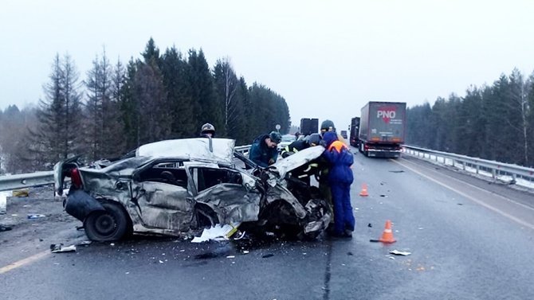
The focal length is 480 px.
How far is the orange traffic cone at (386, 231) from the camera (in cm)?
747.7
